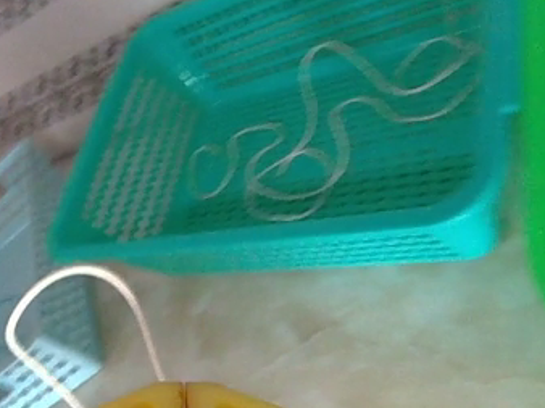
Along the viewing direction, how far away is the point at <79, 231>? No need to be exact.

About 51 cm from the camera.

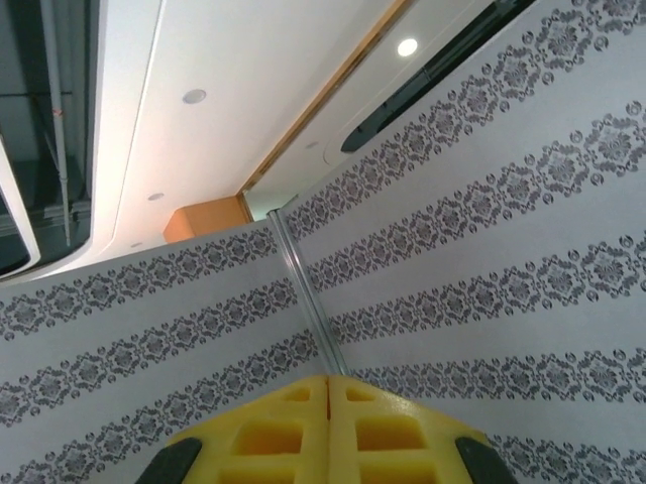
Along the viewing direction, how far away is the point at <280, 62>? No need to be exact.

About 230 cm from the camera.

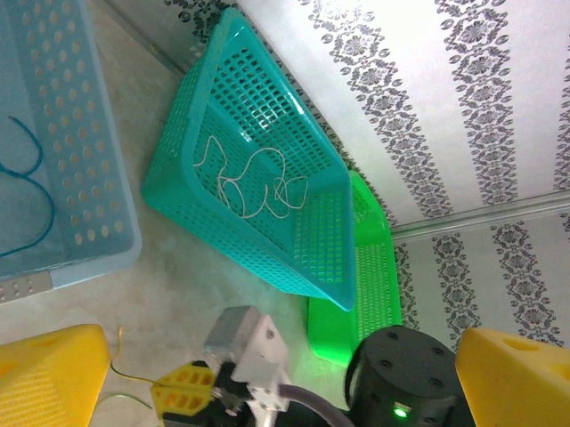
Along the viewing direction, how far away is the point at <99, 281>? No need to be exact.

About 30 cm from the camera.

